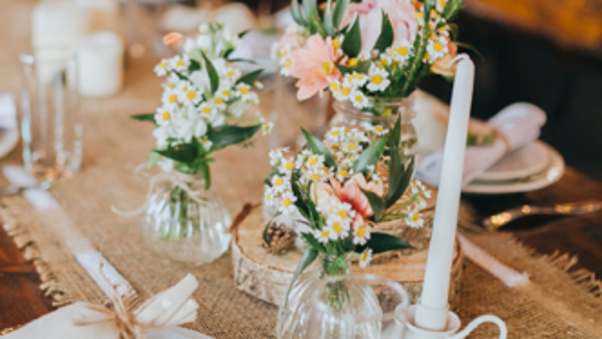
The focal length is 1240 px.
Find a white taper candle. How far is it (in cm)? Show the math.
Position in the image: (448, 203)
Edge pixels: (430, 327), (466, 58)
Size in the image = √((466 - 430)² + (327 - 58)²) = 271 px
Physical size ≈ 24.0 cm
Distance from the camera = focal length × physical size / size in the image = 1240 × 24.0 / 271 = 109.8 cm
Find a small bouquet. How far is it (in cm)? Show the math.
Position in the image: (194, 144)
Edge pixels: (178, 260), (216, 24)
Size in the image = √((216 - 178)² + (260 - 24)²) = 239 px
Physical size ≈ 23.3 cm
Distance from the camera = focal length × physical size / size in the image = 1240 × 23.3 / 239 = 120.9 cm
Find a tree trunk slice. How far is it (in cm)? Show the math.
Position in the image: (283, 267)
Edge pixels: (233, 260), (461, 274)
Size in the image = √((461 - 233)² + (274 - 260)²) = 228 px
Physical size ≈ 22.0 cm
Distance from the camera = focal length × physical size / size in the image = 1240 × 22.0 / 228 = 119.6 cm
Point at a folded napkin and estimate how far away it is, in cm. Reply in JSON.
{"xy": [93, 334], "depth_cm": 103.0}
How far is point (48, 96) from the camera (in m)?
1.482
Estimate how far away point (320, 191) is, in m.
1.039
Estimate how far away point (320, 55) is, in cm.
118.0
